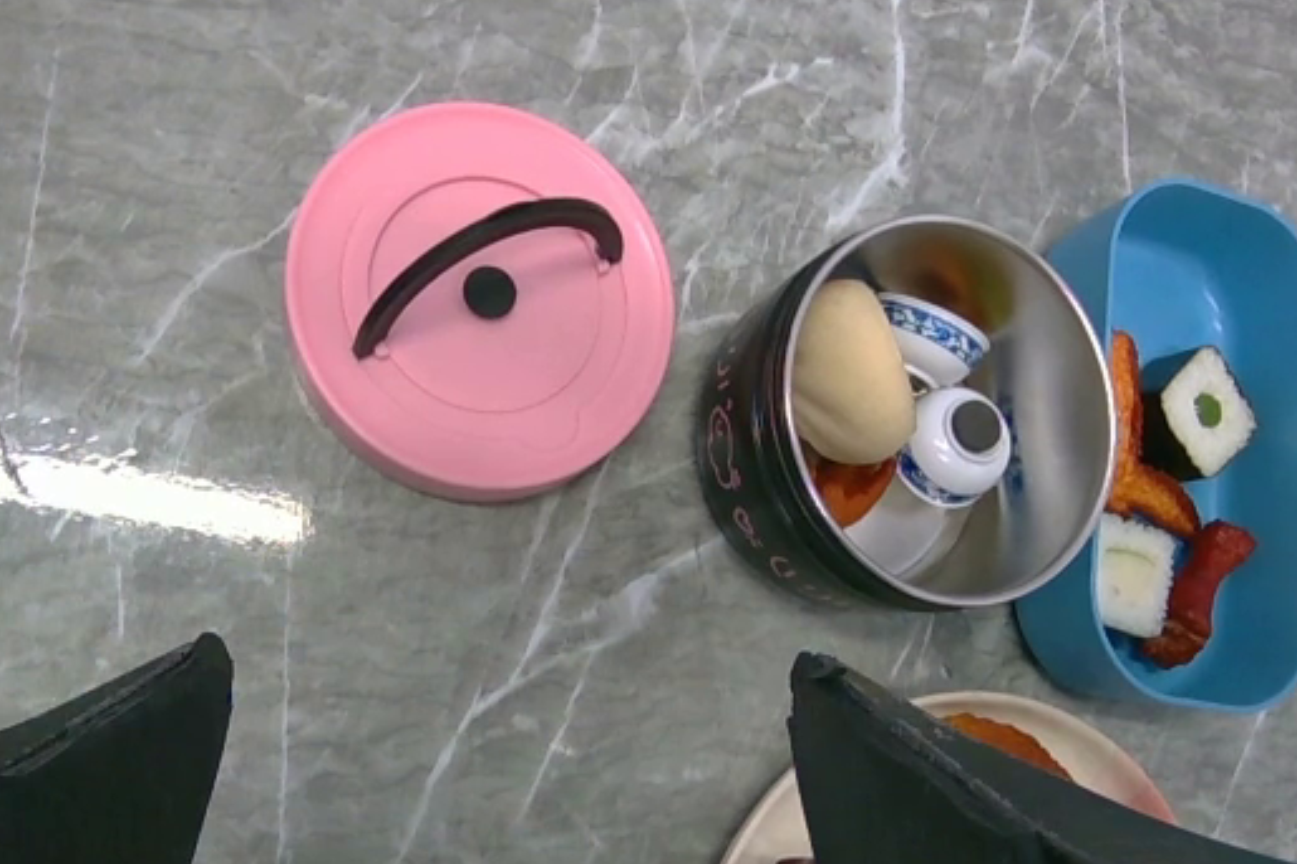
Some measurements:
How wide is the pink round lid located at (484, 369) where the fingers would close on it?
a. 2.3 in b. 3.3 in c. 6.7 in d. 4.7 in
d
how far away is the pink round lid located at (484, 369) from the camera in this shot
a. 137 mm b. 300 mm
b
